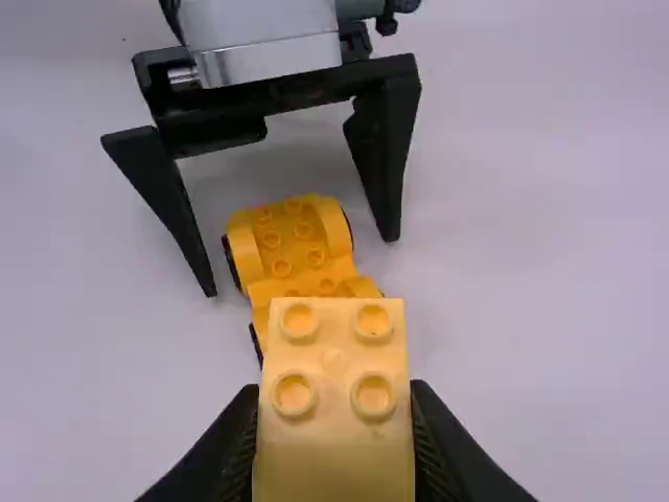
### Determine the distance from the spot at [486, 100] to the small yellow block located at [335, 356]. [cm] Tell me briefly.
About 26.8 cm, straight-line.

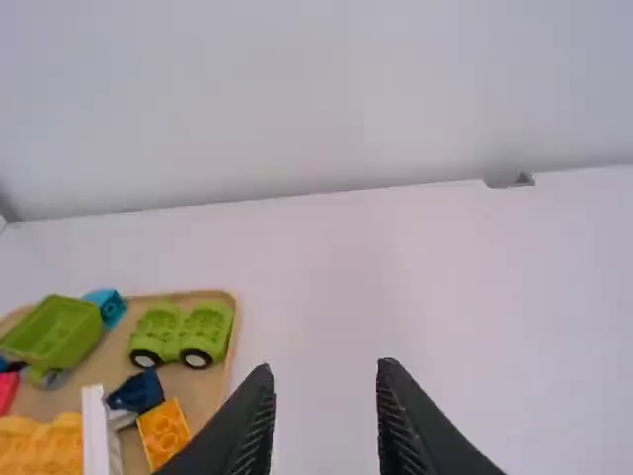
### Determine the distance from the green wheeled block located at [183, 335] to the white block located at [100, 426]. [cm] Tell me briefly.
About 9.8 cm, straight-line.

